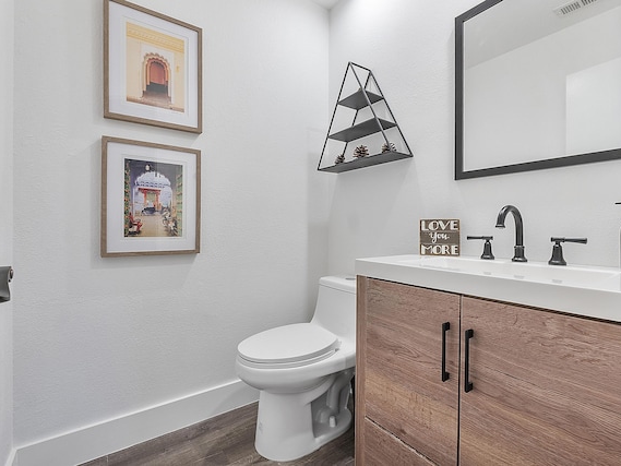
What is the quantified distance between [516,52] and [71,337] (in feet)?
7.25

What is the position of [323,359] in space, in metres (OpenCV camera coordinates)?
(0.06, 0.55, 1.42)

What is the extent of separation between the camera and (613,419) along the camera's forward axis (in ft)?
2.16

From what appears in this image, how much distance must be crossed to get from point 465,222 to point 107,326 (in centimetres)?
170

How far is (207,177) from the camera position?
1.76 meters

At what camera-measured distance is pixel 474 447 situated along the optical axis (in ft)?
2.90

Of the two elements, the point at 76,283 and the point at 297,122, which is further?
the point at 297,122

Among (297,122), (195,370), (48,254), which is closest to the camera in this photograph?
(48,254)

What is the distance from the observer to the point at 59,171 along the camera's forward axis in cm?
138

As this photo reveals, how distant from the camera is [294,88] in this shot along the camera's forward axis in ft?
6.80

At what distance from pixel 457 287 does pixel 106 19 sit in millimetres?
1803

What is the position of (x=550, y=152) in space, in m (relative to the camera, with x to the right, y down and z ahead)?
(0.88, -0.30, 1.23)

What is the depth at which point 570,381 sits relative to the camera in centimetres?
71

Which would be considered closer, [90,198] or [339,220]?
[90,198]

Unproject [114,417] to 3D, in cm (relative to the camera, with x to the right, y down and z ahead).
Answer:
(-91, 86, 151)

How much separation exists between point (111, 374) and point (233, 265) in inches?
29.9

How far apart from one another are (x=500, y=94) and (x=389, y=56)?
685 millimetres

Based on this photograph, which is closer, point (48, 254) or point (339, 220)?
point (48, 254)

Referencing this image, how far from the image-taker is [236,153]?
1.85m

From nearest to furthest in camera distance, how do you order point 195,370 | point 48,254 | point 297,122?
1. point 48,254
2. point 195,370
3. point 297,122

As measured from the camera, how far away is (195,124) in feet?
5.58

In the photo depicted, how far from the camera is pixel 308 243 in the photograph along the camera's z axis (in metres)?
2.16

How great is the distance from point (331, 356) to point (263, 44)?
1.78 metres
